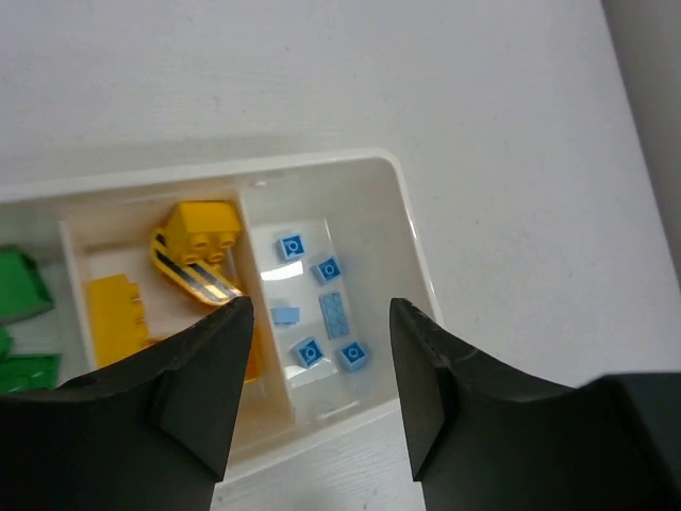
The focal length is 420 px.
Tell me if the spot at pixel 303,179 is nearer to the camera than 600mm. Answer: Yep.
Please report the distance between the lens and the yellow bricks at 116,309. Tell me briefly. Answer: Maybe 217mm.
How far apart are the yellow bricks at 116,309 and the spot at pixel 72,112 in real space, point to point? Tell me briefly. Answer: Best guess: 143mm.
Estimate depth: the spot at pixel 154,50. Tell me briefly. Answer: Around 294mm.
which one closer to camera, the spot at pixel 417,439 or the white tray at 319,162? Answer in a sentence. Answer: The closer one is the spot at pixel 417,439.
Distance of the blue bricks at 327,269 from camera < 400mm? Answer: Yep.
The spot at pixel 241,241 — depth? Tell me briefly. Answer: About 238mm.
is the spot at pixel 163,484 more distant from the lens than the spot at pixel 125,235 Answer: Nope.
